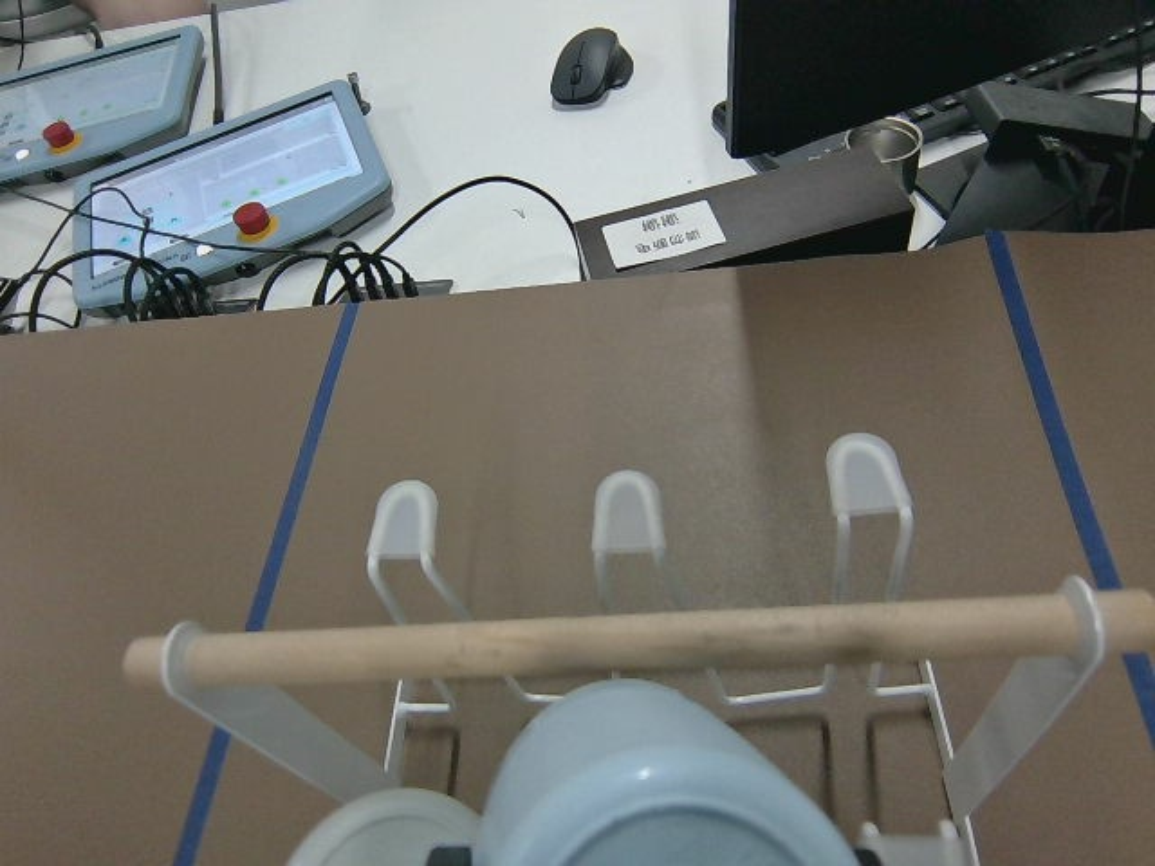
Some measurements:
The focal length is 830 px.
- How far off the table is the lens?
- 14.3 inches.
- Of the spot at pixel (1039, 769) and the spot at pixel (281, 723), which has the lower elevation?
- The spot at pixel (1039, 769).
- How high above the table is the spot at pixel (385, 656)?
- 6.7 inches.
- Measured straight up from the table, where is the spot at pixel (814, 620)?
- 6.9 inches.
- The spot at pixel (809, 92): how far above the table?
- 2.7 inches.
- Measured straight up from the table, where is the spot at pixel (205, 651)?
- 6.7 inches.
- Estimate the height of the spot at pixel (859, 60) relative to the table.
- 3.1 inches.
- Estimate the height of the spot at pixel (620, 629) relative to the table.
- 6.8 inches.
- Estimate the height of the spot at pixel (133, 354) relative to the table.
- 0.0 inches.
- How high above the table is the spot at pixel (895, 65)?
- 2.6 inches.
